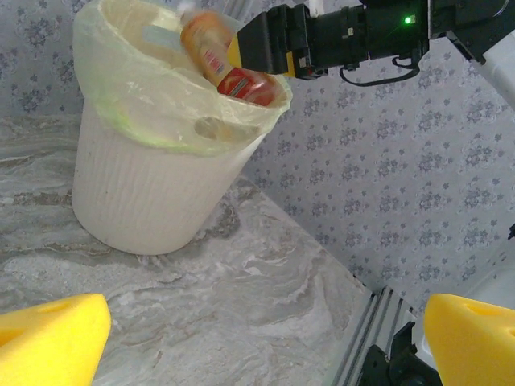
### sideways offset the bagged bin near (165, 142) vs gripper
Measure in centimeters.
11.0 centimeters left.

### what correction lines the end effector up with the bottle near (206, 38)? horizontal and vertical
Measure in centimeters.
Go 7.5 centimeters left and 7.8 centimeters up.

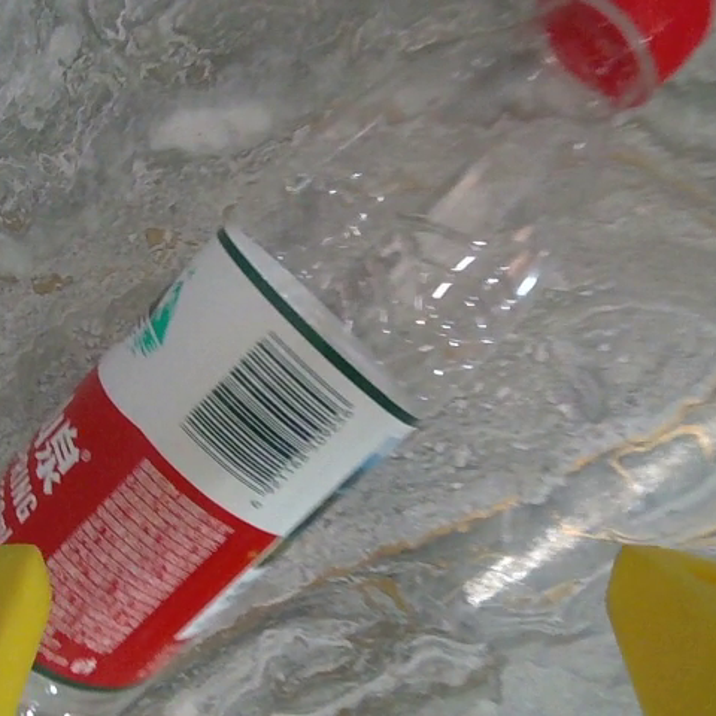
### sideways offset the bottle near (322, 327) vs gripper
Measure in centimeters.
0.1 centimeters left.

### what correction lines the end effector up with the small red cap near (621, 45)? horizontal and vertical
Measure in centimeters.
Go 5.8 centimeters right and 7.8 centimeters up.

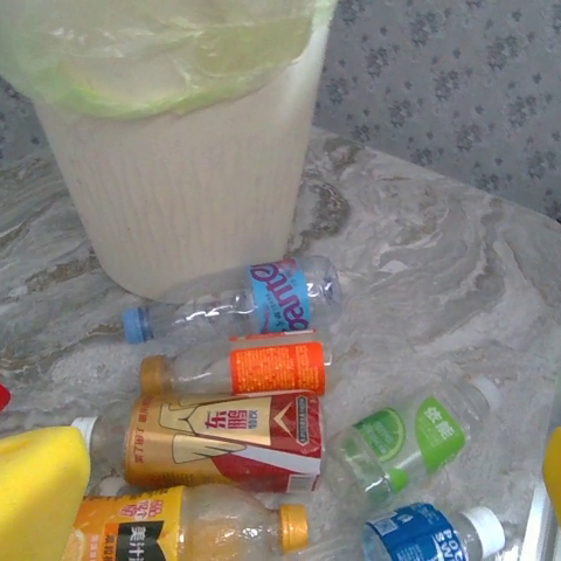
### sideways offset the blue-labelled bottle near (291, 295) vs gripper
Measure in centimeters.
2.0 centimeters left.

